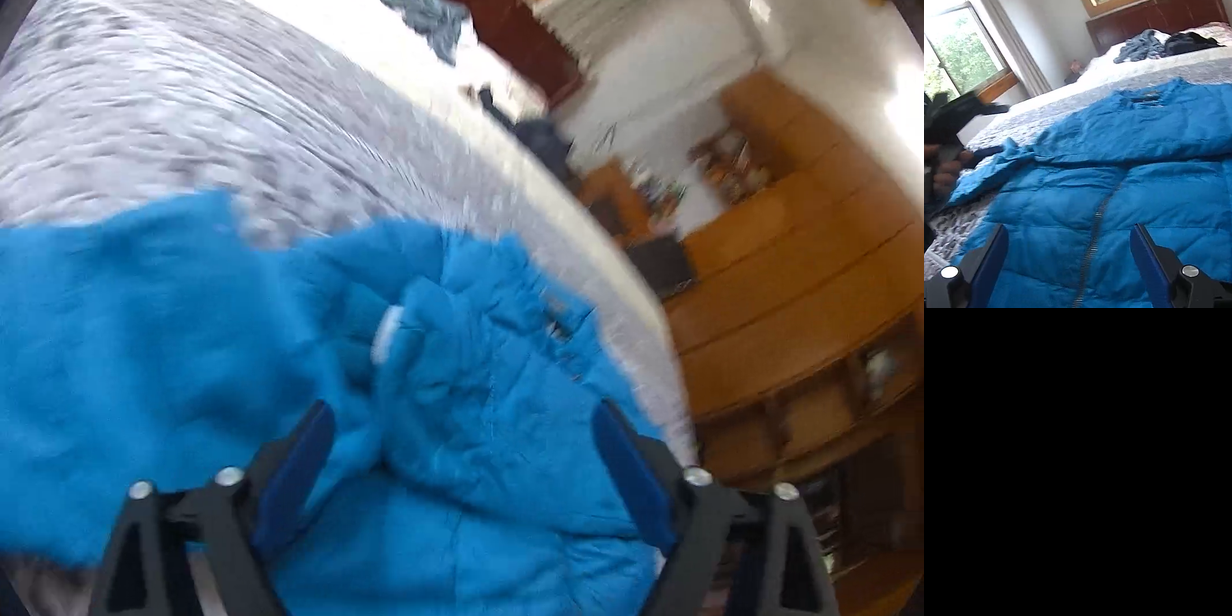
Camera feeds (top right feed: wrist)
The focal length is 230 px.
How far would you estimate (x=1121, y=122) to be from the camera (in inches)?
14.34

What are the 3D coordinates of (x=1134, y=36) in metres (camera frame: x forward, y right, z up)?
(2.467, 0.705, 1.451)

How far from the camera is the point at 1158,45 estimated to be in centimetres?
204.0

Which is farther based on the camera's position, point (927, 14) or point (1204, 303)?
point (927, 14)

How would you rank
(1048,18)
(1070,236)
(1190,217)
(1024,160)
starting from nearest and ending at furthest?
(1190,217) → (1070,236) → (1024,160) → (1048,18)

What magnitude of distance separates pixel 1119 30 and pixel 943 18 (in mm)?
2041

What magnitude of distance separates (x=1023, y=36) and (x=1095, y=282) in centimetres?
270.7

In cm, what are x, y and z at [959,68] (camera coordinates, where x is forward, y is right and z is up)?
(180.1, -109.7, 82.1)

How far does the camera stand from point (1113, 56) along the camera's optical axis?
236.0 centimetres

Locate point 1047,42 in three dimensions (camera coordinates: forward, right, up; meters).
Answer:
(2.702, -0.388, 1.469)

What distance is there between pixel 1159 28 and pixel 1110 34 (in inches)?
25.44

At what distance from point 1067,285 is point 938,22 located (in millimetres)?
2355

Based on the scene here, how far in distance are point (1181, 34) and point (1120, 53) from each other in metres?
1.574

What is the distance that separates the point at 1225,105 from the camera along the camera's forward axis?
264 mm

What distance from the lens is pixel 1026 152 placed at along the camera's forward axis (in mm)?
407

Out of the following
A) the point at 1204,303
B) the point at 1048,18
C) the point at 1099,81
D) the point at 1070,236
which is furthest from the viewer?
the point at 1048,18

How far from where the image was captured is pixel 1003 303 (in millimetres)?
177

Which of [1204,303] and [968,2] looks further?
[968,2]

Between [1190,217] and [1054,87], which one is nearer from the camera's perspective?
[1190,217]

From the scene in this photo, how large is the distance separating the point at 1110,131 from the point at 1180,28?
8.607ft

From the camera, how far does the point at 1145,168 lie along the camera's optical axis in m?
0.245

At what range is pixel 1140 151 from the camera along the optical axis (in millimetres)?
275

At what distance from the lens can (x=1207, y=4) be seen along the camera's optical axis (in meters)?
1.842
